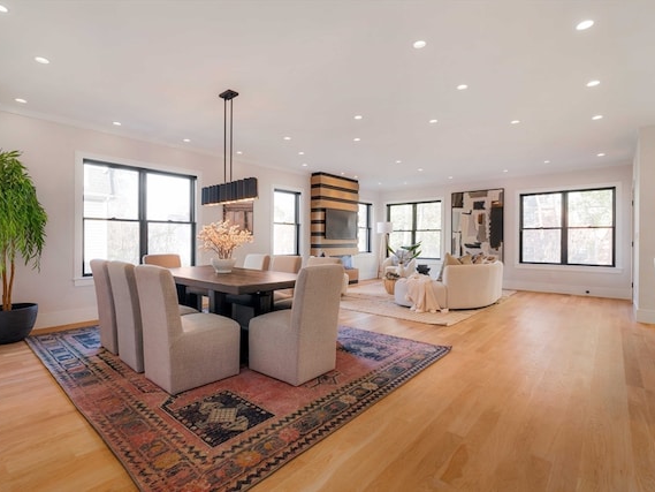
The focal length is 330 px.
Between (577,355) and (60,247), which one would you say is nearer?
(577,355)

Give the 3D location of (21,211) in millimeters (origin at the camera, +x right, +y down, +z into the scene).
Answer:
(-3494, -394, 3620)

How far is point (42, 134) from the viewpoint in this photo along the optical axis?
4.15m

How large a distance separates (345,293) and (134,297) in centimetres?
476

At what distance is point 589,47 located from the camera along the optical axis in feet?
9.22

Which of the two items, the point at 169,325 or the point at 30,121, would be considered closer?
the point at 169,325

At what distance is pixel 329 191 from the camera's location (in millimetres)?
8056

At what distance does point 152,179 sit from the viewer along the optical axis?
5353mm

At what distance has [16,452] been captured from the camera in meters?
1.77

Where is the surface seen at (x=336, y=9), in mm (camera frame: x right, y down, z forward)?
(60, -1625, 2276)

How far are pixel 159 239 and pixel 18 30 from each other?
3.37 meters

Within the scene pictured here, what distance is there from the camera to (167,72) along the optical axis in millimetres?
3110

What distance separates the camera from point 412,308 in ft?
18.3

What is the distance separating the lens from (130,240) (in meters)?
5.10

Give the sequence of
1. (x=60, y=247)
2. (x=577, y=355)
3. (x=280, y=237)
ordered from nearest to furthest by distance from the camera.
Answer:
(x=577, y=355) → (x=60, y=247) → (x=280, y=237)

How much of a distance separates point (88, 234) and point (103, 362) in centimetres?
244

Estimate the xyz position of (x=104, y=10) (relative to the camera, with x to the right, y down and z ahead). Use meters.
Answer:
(-1.57, -1.65, 2.25)

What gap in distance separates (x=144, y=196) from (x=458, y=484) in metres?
5.46

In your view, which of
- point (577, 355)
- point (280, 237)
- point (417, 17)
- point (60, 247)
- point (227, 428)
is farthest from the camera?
point (280, 237)

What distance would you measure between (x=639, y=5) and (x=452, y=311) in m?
4.18

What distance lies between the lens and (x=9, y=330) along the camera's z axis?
11.6 feet

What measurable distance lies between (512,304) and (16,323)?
745 cm
